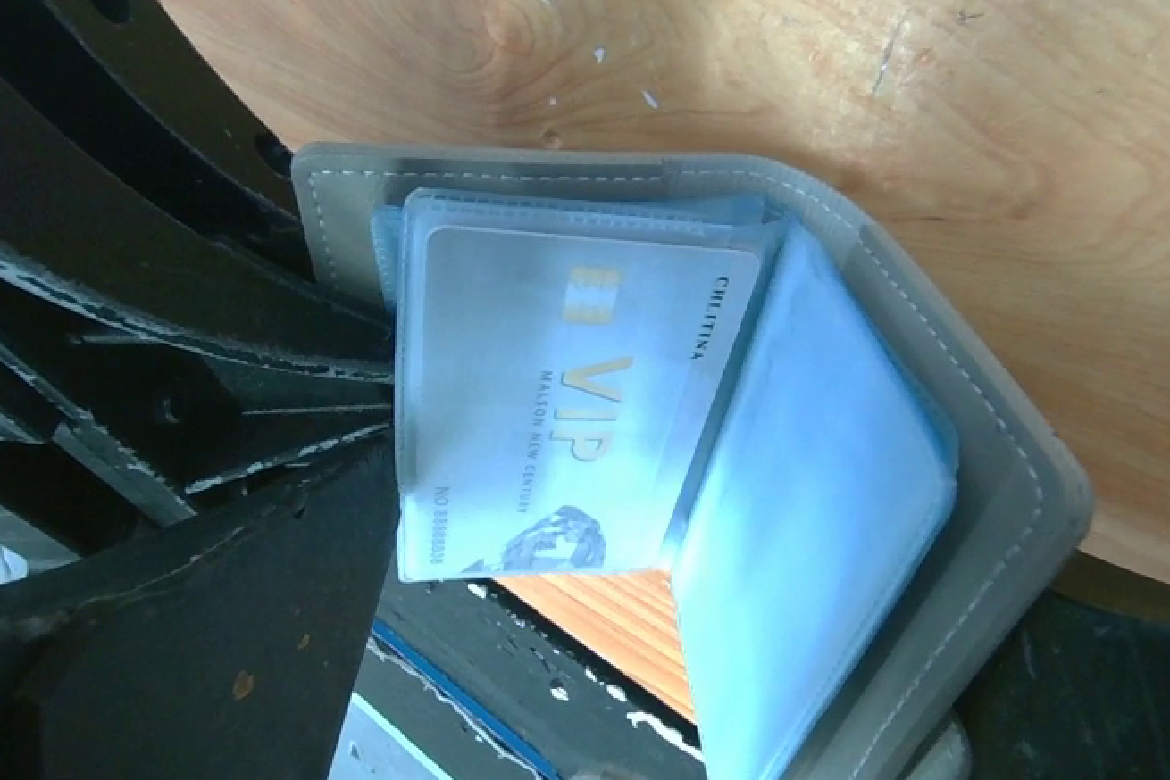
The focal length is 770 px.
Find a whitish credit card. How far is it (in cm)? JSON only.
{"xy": [572, 331], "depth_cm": 12.6}
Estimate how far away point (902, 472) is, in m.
0.092
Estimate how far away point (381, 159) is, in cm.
11.5
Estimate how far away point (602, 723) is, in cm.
24.2
